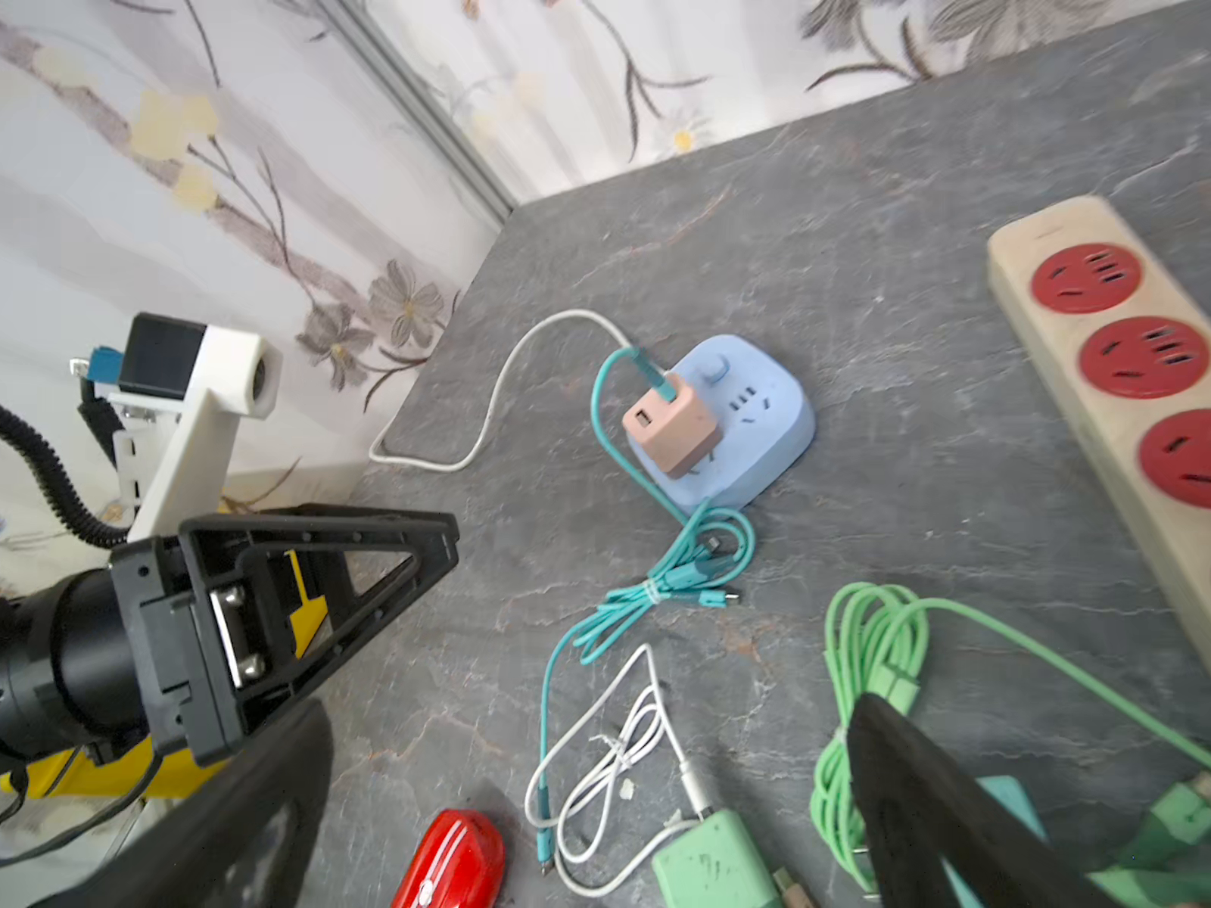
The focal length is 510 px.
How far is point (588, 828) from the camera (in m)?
0.27
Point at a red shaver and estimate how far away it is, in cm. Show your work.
Position in the image: (453, 865)
Endpoints: (413, 858), (505, 858)
Apparent span = 505 - 413 = 92 px
Actual span ~ 5.0 cm
Depth = focal length * actual span / apparent span = 510 * 5.0 / 92 = 27.7 cm
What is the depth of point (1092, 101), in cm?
30.0
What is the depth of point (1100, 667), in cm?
19.2
